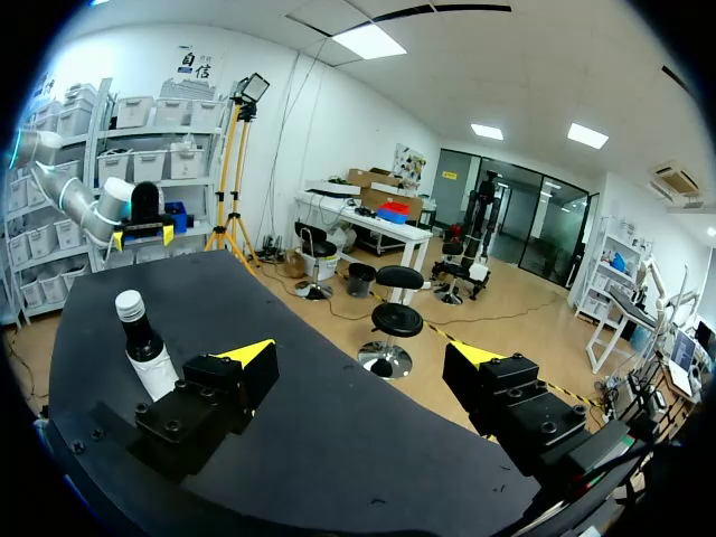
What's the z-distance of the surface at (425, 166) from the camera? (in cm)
430.1 cm
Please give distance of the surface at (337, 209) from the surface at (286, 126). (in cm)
114.0 cm
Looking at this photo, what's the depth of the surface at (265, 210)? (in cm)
234.7 cm
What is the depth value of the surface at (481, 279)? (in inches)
97.2 in
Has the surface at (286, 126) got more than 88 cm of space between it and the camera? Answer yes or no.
yes
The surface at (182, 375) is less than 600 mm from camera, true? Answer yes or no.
yes
